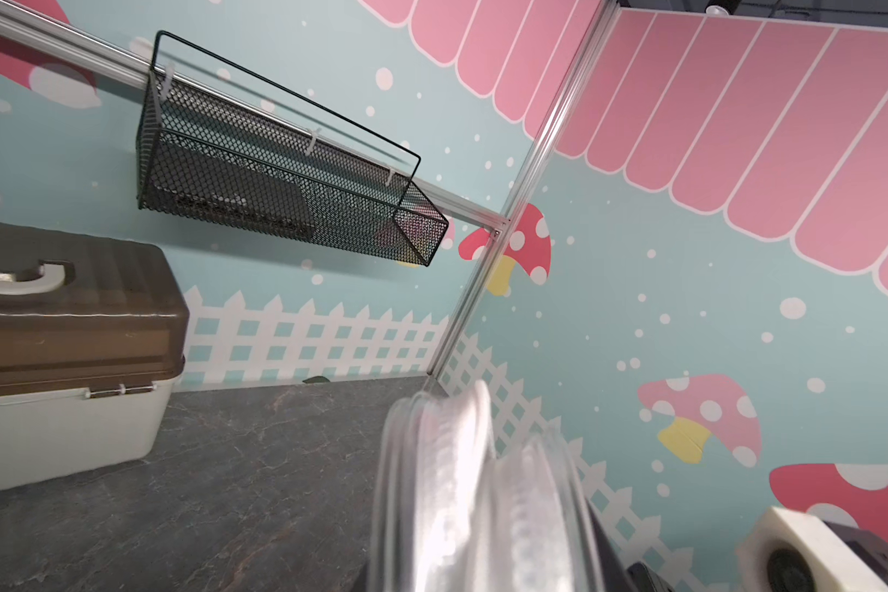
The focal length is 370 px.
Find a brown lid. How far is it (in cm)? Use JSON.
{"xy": [75, 314], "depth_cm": 35.8}
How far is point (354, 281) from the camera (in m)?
0.76
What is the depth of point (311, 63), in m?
0.53
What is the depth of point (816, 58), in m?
0.58
